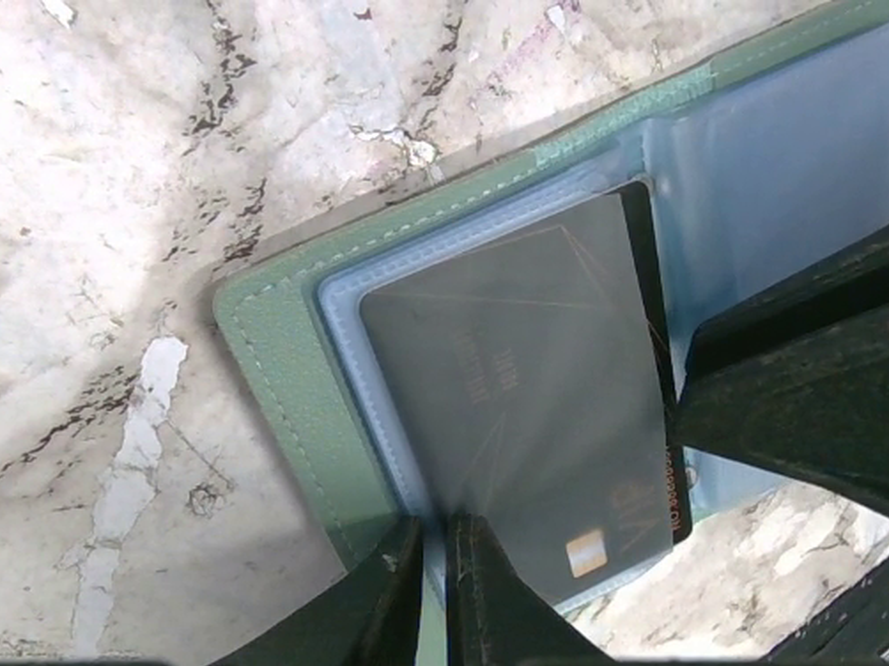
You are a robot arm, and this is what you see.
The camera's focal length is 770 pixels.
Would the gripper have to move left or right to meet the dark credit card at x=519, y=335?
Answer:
right
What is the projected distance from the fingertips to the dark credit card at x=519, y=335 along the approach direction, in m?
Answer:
0.022 m
